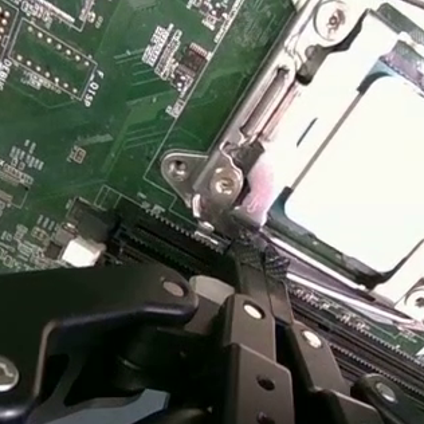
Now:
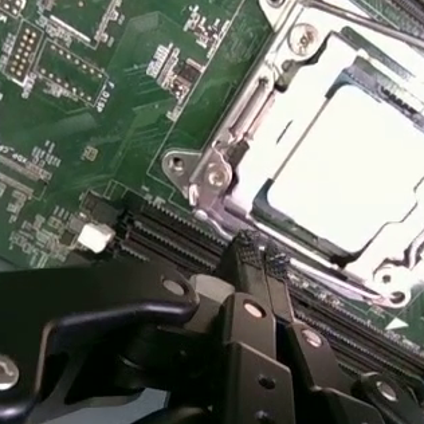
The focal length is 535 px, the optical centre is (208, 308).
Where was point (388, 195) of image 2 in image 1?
out of view
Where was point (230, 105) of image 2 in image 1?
[241, 99]
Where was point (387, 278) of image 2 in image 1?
[421, 301]
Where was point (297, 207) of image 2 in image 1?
[319, 220]
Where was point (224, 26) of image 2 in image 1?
[236, 3]
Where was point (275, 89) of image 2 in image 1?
[297, 80]
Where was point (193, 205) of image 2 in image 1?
[198, 217]
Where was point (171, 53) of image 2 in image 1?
[171, 35]
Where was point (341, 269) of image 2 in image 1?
[369, 290]
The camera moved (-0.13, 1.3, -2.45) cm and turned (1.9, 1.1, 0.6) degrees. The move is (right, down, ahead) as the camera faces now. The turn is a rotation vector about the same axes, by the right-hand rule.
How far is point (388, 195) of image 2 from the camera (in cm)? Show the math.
Same point in image 1: out of view, so can't triangulate
Depth ≈ 16.9 cm
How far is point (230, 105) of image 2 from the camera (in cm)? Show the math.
Same point in image 1: (241, 99)
Lens distortion: small
Without the rotation = (241, 99) rotated by (-1.9, -1.1, -0.6) degrees = (228, 119)
Disparity in y = 119 − 105 = 14 px
Pixels from centre = 119 − 308 = -189 px
Depth = (focal length × move down − pixels from centre × move ahead) / disparity = (535 × 1.3 − (-189) × (-2.45)) / 14 = (695.5 − 463.05) / 14 = 232.45 / 14 = 16.6 cm
